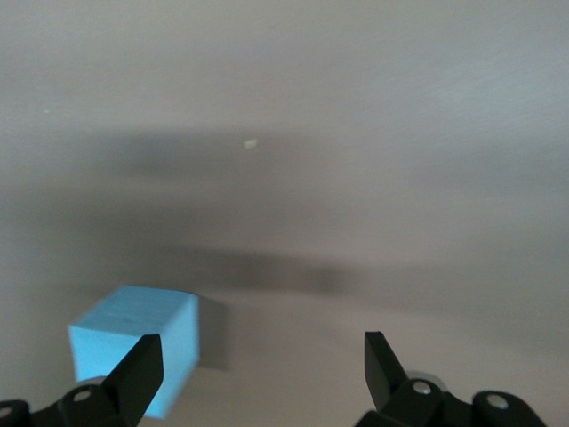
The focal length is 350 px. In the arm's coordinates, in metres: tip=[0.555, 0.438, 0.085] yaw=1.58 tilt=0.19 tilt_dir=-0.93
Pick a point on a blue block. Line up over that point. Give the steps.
Blue block: at (135, 311)
Spot straight below the gripper: (288, 272)
Error right in the picture ≈ -0.099 m
Error up in the picture ≈ -0.019 m
Picture right, in the arm's axes = (cos(yaw), sin(yaw)) = (cos(1.58), sin(1.58)) = (-0.009, 1.000)
Picture up, in the arm's axes = (-sin(yaw), cos(yaw)) = (-1.000, -0.009)
Move = error right × picture right + error up × picture up = -0.099 × (-0.009, 1.000) + (-0.019) × (-1.000, -0.009) = (0.020, -0.099) m
New position = tip + move = (0.555, 0.438) + (0.020, -0.099) = (0.575, 0.339) m
Length of the move = √(0.020² + (-0.099)²) = 0.101 m
Lined up to begin with (within 0.02 m)? 0.101 ≥ 0.02, so no
